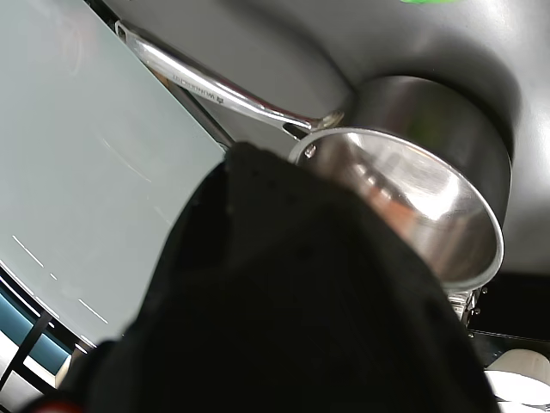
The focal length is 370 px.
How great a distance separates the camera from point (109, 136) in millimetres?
497

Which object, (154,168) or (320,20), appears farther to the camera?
(154,168)

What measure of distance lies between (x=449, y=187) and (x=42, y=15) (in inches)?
23.86

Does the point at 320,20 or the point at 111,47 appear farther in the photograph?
the point at 111,47

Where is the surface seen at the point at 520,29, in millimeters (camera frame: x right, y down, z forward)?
(186, -131, 184)

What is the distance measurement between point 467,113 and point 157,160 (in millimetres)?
437

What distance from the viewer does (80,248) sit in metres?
0.484

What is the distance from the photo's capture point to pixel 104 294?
0.505 m

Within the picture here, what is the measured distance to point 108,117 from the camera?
0.491 meters

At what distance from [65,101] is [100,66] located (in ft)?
0.244

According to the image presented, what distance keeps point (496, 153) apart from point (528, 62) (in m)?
0.083

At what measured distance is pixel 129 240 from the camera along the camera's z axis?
0.526 m

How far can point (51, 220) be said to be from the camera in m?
0.454

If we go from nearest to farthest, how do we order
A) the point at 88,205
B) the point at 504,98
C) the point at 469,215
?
the point at 504,98, the point at 469,215, the point at 88,205

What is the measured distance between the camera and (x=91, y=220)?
0.492m

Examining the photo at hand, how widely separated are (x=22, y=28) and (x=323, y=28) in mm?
439

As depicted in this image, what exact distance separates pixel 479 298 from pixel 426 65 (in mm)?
301

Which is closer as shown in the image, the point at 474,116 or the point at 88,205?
the point at 474,116

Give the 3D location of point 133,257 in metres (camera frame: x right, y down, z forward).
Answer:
(-0.200, 0.073, 0.529)

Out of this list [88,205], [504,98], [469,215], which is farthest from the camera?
[88,205]

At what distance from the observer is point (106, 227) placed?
1.660ft

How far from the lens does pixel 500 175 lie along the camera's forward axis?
0.796ft

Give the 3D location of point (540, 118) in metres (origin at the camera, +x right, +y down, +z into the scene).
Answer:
(0.230, -0.076, 0.228)
